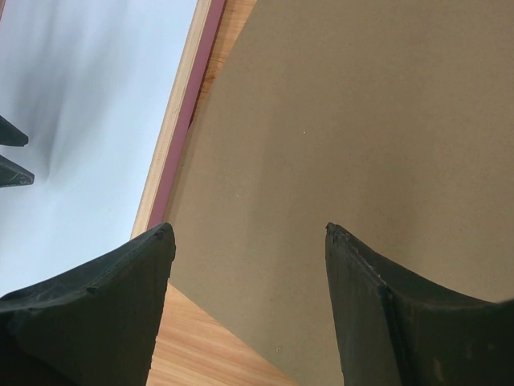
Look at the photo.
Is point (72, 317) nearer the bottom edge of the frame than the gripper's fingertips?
Yes
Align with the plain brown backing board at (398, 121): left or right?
Right
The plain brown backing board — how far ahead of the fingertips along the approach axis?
13.3 cm
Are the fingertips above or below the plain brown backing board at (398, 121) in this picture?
Below
